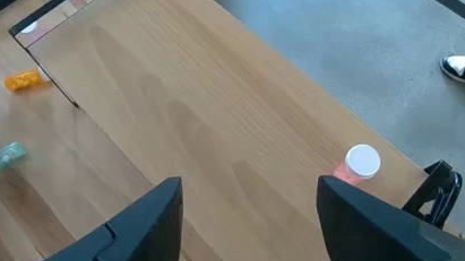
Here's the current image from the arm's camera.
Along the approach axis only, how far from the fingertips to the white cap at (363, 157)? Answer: ~171 mm
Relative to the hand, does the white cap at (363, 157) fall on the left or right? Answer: Right
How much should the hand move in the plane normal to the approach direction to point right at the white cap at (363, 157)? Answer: 103 mm right / 70 mm down
